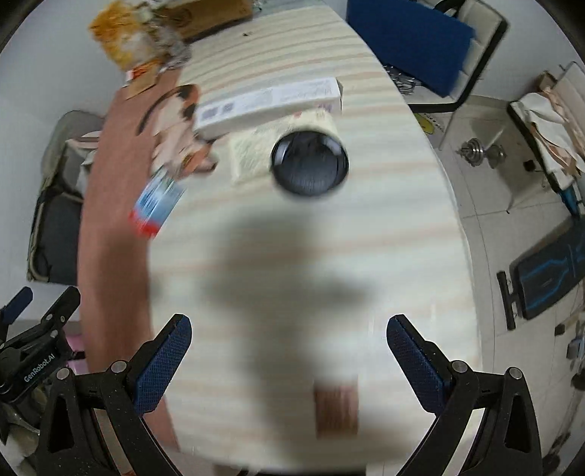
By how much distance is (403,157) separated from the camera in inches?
9.65

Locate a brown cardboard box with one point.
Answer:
[211,14]

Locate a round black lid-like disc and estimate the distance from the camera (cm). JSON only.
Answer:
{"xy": [310, 164], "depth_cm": 25.9}

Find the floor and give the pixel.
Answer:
(491, 203)

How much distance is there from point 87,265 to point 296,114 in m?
0.47

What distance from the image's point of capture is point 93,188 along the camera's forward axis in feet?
1.22

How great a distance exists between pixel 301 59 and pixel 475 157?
1041 mm

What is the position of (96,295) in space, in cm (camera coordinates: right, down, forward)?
(-36.2, 10.1, 30.9)

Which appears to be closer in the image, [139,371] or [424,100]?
[139,371]

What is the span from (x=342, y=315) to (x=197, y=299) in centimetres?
17.1

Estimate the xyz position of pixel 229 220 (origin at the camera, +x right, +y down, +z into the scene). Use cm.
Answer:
(-7.5, -2.2, 27.3)

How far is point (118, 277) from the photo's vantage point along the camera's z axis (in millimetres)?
300

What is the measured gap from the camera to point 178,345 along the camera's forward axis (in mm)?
89

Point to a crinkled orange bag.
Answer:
[120, 41]

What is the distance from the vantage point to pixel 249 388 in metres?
0.23

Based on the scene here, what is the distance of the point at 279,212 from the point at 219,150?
0.448ft

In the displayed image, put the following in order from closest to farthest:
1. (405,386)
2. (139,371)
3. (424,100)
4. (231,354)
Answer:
1. (139,371)
2. (405,386)
3. (231,354)
4. (424,100)

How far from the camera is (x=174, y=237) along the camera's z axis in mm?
287

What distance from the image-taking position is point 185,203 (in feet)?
0.96

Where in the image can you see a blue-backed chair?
(411, 41)

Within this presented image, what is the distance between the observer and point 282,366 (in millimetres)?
226
